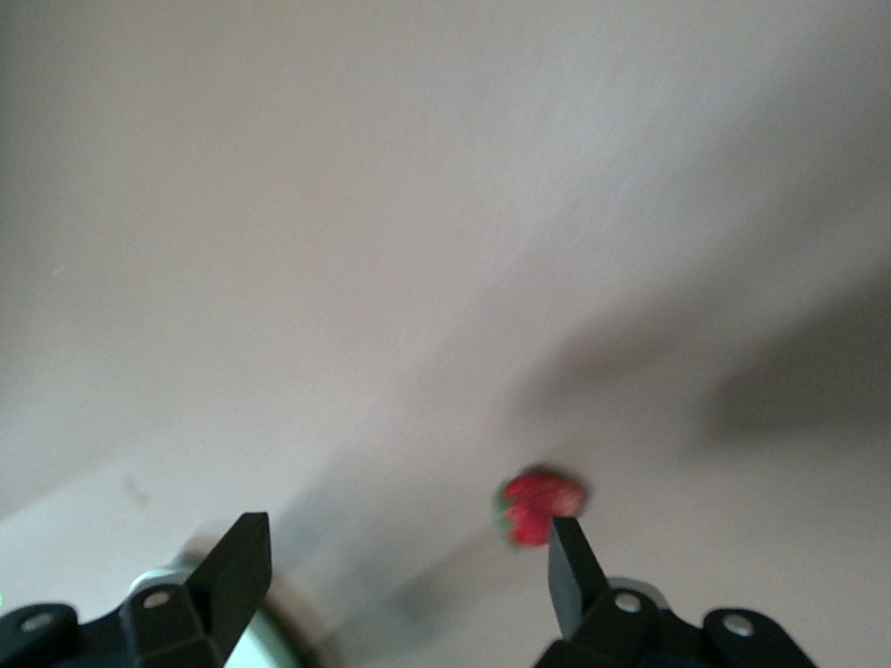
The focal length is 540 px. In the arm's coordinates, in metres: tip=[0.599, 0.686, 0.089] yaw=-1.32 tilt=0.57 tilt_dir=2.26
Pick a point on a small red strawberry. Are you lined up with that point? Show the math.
Small red strawberry: at (539, 494)
Where the gripper would land: (522, 413)
Gap right in the image ~ 0.011 m
Gap up in the image ~ -0.036 m
Image right, in the arm's axes = (cos(yaw), sin(yaw)) = (cos(-1.32), sin(-1.32)) = (0.248, -0.969)
Image up, in the arm's axes = (-sin(yaw), cos(yaw)) = (0.969, 0.248)
Move = gap right * image right + gap up * image up = 0.011 * (0.248, -0.969) + (-0.036) * (0.969, 0.248) = (-0.032, -0.020) m
Goal = tip + move = (0.599, 0.686) + (-0.032, -0.020) = (0.567, 0.666) m
Distance to move = sqrt((-0.032)**2 + (-0.020)**2) = 0.038 m
Lined up (within 0.02 m)? 0.038 >= 0.02, so no
